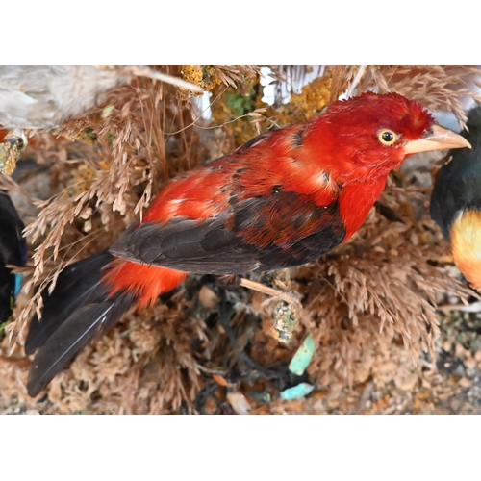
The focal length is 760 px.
Are the camera and the red taxidermy bird at x=240, y=219 separated by more than 5 in?
[A] No
[B] Yes
=> B
Estimate depth: the point at x=190, y=160.
[A] 58.7 in
[B] 27.5 in
[C] 12.9 in
[D] 125.4 in
=> C
Quick one: depth of the point at x=152, y=275?
[A] 21.6 in
[B] 3.9 in
[C] 6.9 in
[D] 12.2 in
=> D
From the red taxidermy bird at x=240, y=219, how far is the point at x=457, y=169?
[A] 3.8 in
[B] 6.0 in
=> A
Quick sanity check: the point at x=470, y=220 more than 30 in out from the camera?
[A] Yes
[B] No
=> B
Tell me the distance from the viewpoint to the point at x=457, y=169.
[A] 12.4 in
[B] 6.1 in
[C] 3.0 in
[D] 25.3 in
=> A
